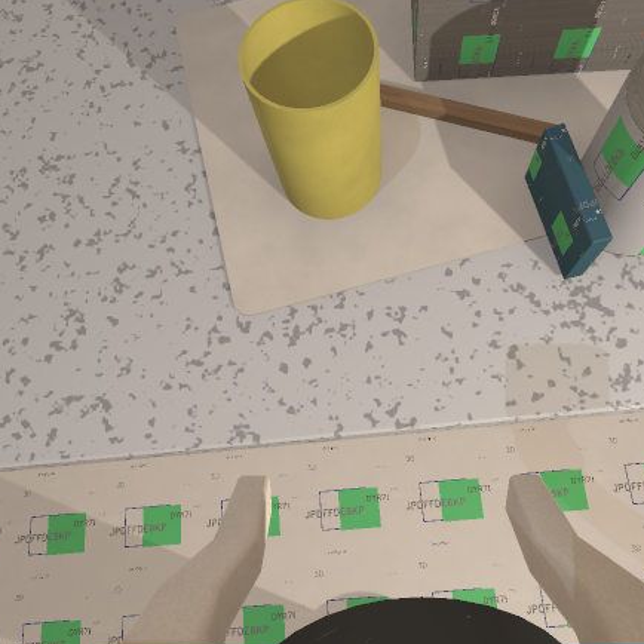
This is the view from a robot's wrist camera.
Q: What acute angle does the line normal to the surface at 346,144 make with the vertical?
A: 90 deg
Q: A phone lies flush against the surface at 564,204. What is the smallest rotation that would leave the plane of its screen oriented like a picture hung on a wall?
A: 0 deg
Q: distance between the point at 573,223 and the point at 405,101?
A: 15.0 centimeters
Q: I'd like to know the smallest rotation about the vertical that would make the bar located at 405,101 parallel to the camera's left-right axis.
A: 20 deg
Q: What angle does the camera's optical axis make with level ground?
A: 71 deg
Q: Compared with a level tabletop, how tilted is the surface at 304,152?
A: 90 deg
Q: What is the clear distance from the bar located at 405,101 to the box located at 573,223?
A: 2.1 centimeters
